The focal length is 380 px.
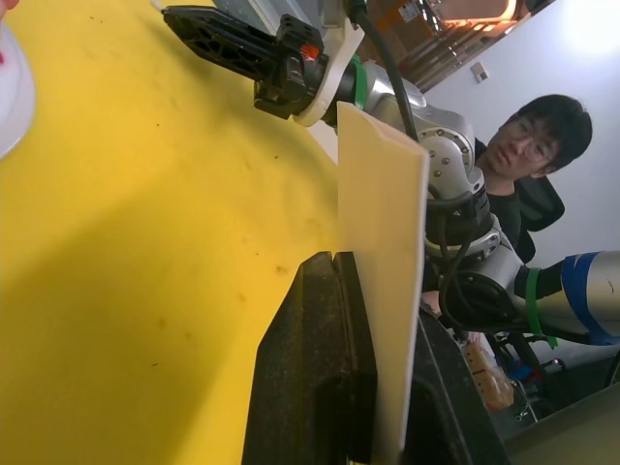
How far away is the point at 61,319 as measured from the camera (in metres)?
0.118

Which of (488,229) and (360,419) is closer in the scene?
(360,419)

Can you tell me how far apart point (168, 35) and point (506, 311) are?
0.354 metres

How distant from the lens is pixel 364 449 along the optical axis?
0.061 meters

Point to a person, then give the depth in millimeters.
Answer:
[533, 144], 970 millimeters

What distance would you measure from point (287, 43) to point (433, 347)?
251 mm

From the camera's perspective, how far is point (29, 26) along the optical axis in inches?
6.52

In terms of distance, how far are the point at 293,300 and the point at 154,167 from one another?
14.1cm

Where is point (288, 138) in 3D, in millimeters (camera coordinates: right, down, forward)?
(-20, -85, 330)

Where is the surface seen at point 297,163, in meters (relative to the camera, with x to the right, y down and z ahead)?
(-0.011, -0.061, 0.321)

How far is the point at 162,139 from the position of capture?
200mm

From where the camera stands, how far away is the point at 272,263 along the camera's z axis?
0.740 feet

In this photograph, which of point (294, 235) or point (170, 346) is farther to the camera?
point (294, 235)

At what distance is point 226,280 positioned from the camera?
0.612ft

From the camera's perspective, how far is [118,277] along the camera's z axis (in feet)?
0.459

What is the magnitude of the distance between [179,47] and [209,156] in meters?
0.095

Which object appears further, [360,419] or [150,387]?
[150,387]

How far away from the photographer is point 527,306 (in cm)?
33.5
